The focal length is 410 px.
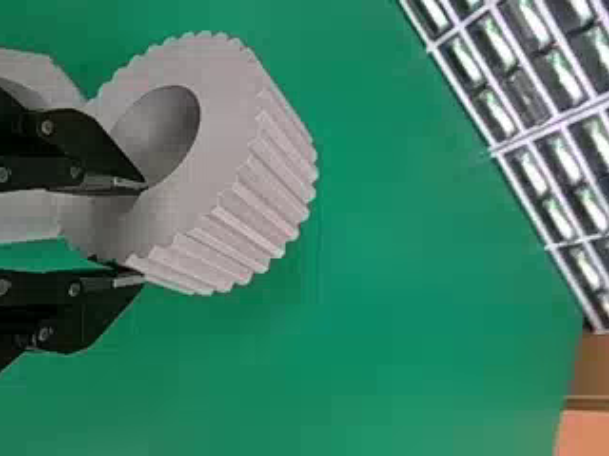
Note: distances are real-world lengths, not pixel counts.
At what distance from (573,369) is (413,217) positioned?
37.5cm

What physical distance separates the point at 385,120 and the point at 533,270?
11.93 inches

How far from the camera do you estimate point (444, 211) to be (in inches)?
18.37

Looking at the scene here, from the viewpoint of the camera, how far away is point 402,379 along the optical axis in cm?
35.4

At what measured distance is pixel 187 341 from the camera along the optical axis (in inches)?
10.13

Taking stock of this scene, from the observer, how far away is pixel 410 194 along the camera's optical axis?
439 millimetres

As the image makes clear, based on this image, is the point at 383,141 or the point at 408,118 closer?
the point at 383,141

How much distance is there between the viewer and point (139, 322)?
9.62 inches

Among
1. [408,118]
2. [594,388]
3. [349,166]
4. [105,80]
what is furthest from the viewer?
[594,388]

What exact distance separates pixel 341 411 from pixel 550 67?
1.473ft

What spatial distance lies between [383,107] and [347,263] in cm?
20.0

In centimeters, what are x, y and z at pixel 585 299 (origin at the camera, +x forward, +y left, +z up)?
(58.9, -41.0, -10.4)

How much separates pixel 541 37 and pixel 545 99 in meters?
0.073

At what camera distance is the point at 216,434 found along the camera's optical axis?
0.250m

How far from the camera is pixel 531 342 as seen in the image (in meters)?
0.498

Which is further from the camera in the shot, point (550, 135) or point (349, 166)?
point (550, 135)

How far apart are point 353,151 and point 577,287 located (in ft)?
1.405

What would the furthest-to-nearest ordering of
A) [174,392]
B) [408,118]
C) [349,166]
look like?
[408,118], [349,166], [174,392]

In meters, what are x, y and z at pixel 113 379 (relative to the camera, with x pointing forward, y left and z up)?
(0.228, 0.107, -0.084)

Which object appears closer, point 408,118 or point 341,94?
point 341,94

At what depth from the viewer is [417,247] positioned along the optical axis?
41.9 cm

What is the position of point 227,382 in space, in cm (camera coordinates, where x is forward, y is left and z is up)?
(26.5, 5.0, -10.0)

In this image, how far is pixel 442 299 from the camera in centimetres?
41.9
